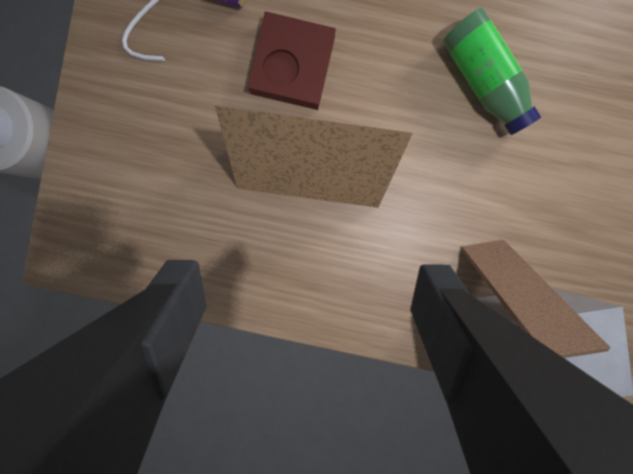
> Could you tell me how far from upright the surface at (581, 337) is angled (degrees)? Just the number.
33
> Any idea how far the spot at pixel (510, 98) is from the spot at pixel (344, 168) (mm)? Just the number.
180
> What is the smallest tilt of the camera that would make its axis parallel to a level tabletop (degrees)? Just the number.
88
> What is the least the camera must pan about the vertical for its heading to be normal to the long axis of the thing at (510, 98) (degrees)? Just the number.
57
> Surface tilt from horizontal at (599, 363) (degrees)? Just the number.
0
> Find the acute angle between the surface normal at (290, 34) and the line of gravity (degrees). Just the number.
0
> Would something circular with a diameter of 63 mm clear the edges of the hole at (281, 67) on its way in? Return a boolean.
false
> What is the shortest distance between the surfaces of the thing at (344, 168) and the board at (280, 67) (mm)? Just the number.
43
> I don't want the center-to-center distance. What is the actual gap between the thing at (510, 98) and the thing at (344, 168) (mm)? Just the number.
112
